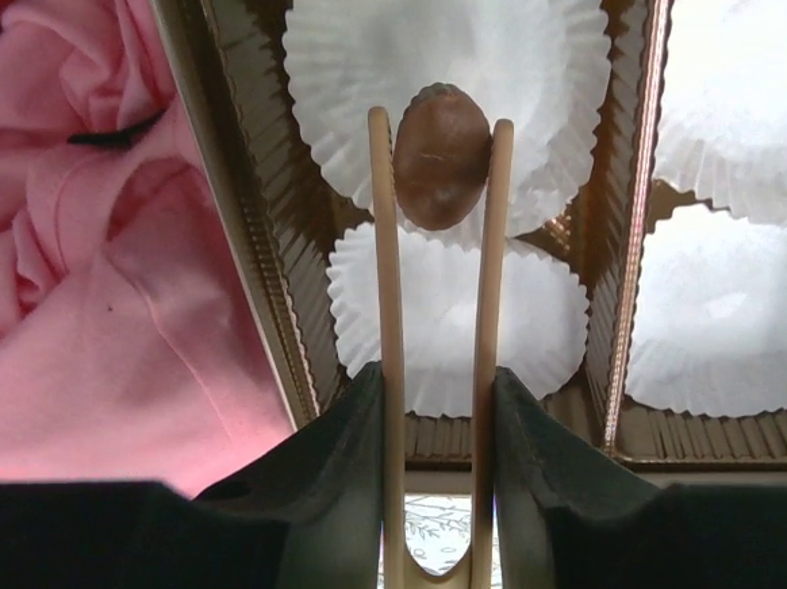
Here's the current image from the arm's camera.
From the viewpoint of someone looking back toward the camera, is the white paper cup seen at (542, 333) on their right or left?
Answer: left
Would the white paper cup seen at (542, 333) lead if the chocolate seen at (442, 147) and the white paper cup seen at (542, 333) got reeled in toward the camera together?
Answer: no
If you kept only the pixel columns with index below width / 2, would the white paper cup seen at (542, 333) still be visible?
Answer: no
Suppose the picture is drawn on a screen starting at its bottom row. Which shows up first, the chocolate seen at (442, 147) or the white paper cup seen at (542, 333)?
Answer: the white paper cup
